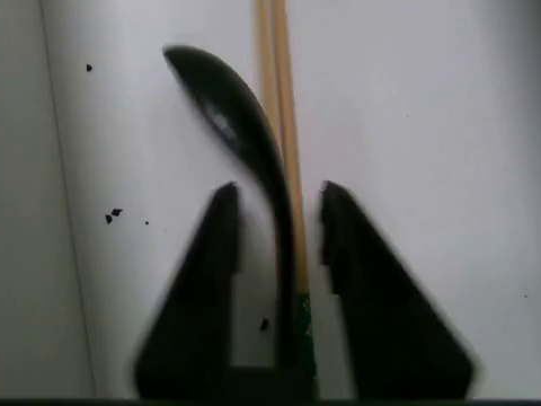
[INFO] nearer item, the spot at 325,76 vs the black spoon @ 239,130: The black spoon @ 239,130
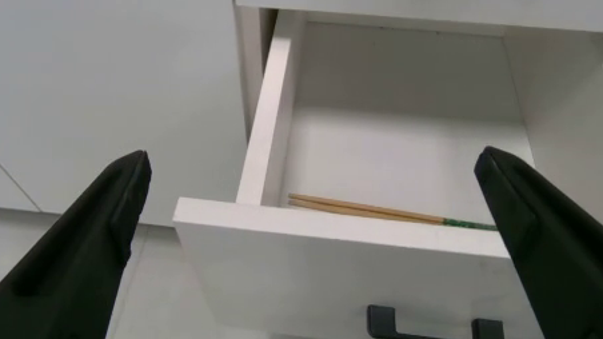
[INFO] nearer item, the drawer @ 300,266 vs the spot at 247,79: The drawer @ 300,266
